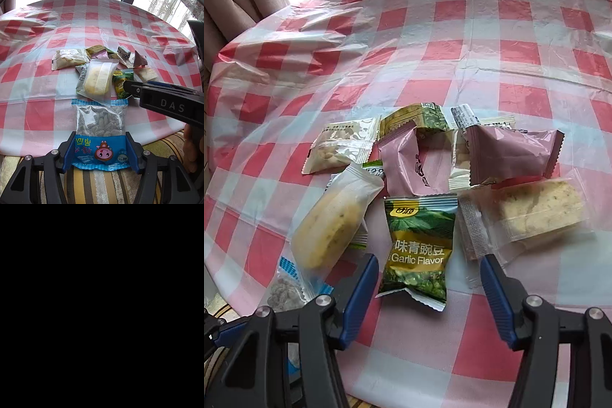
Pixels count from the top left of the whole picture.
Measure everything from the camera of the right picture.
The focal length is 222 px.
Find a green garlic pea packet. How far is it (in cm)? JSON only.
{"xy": [420, 247], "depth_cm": 13.1}
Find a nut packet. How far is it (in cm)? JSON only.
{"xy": [340, 147], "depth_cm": 19.3}
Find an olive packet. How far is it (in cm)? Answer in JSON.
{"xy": [416, 120], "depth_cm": 18.3}
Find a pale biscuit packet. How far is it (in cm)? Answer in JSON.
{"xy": [538, 208], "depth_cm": 13.2}
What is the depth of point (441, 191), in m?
0.17
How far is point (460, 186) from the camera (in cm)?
14.8
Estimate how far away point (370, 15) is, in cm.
31.9
